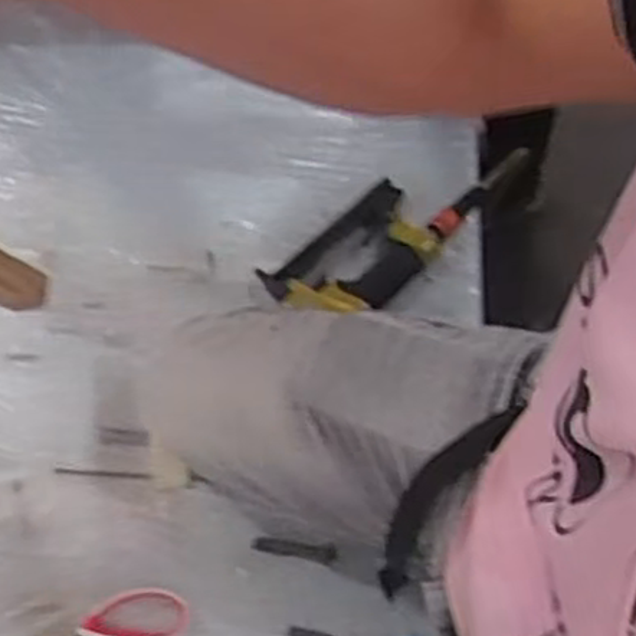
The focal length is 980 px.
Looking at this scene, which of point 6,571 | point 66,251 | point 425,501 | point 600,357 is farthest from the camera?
point 66,251

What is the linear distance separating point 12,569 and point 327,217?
0.464m

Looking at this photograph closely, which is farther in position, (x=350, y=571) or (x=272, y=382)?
(x=350, y=571)

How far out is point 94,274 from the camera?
3.259ft

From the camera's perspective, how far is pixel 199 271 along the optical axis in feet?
3.279

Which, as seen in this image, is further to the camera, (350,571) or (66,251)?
(66,251)

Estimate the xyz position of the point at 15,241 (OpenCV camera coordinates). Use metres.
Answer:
(-0.314, -0.080, 1.005)

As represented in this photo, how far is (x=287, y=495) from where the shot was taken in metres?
0.779

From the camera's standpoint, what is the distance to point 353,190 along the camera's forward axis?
1.057 meters

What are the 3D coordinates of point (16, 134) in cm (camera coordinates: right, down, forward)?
(-33.0, -20.1, 105.8)

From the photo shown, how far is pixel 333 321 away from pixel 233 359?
92 mm

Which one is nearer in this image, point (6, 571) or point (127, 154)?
point (6, 571)

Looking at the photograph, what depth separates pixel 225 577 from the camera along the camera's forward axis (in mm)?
870

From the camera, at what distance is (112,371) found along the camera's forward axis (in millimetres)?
953

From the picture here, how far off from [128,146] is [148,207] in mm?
82

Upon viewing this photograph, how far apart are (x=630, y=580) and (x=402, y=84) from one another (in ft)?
0.797

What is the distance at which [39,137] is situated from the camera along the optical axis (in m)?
1.055

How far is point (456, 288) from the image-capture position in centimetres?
101.0

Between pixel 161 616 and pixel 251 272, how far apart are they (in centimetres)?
34.2

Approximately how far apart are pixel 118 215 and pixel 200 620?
421 millimetres

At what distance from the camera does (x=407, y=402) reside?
0.698 m

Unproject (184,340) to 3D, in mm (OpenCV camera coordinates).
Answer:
(-120, 20, 879)

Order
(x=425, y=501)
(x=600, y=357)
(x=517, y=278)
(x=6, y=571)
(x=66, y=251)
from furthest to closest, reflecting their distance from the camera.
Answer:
(x=517, y=278) > (x=66, y=251) > (x=6, y=571) > (x=425, y=501) > (x=600, y=357)
